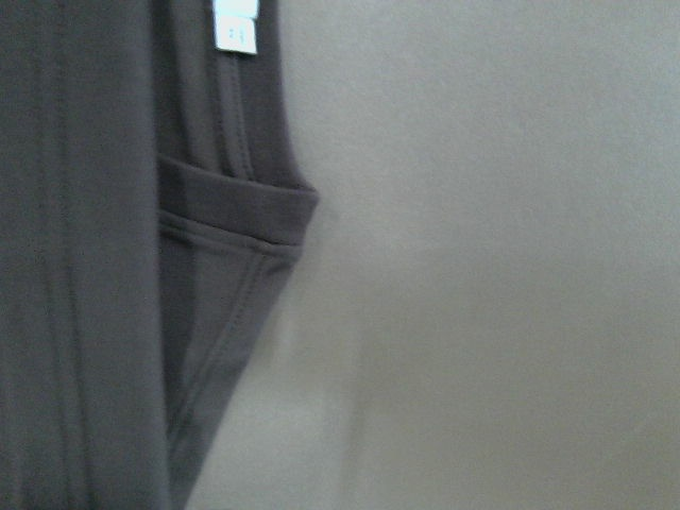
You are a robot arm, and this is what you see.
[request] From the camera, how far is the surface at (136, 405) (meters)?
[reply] 0.152 m
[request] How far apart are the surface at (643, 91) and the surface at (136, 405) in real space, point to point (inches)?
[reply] 8.9 in
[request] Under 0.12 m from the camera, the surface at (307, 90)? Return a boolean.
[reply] False
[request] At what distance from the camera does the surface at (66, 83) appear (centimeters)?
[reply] 14.7 cm
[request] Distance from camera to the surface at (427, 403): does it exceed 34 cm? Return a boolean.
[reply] False
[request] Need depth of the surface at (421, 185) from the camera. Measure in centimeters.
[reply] 18.1 cm
